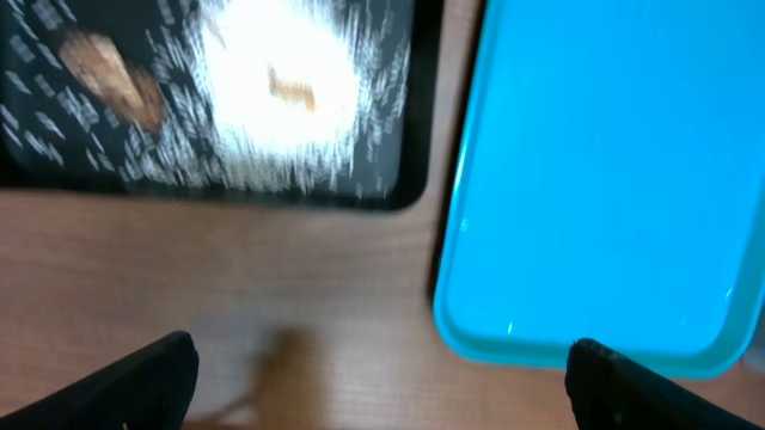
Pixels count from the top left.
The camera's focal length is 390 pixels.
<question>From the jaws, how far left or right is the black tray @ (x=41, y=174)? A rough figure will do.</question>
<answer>That's 8 inches left.</answer>
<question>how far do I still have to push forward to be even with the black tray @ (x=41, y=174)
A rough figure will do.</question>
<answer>Something like 6 inches.</answer>
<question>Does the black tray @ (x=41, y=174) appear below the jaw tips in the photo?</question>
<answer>No.</answer>
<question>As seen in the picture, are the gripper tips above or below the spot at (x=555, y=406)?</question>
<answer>The gripper tips appear above the spot at (x=555, y=406) in the picture.</answer>
